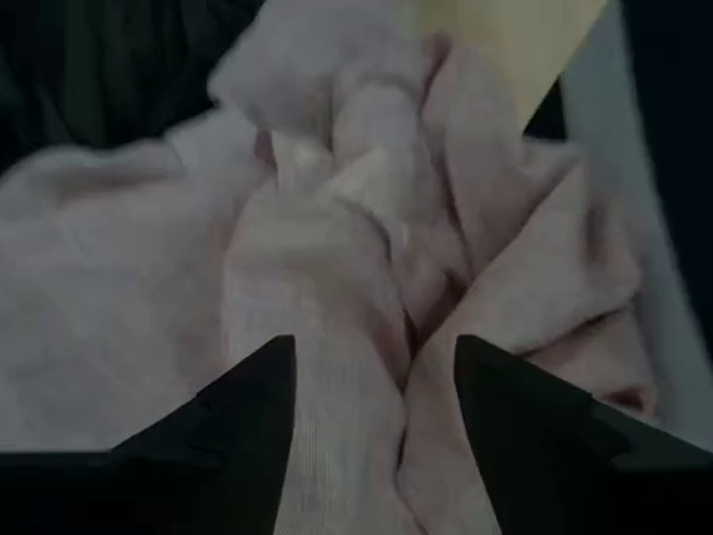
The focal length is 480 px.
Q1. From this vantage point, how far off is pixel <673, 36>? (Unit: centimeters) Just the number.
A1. 23.7

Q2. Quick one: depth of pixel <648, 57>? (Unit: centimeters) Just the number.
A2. 25.2

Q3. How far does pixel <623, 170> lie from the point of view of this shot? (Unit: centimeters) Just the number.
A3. 27.1

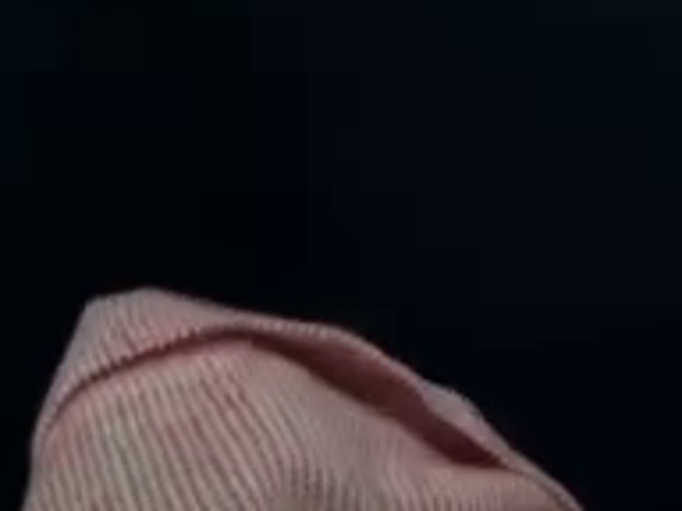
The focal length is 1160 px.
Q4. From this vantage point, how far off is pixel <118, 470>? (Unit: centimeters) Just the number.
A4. 9.0

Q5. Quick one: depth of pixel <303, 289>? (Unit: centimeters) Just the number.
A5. 29.2

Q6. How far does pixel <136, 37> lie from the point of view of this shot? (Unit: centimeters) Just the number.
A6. 27.0

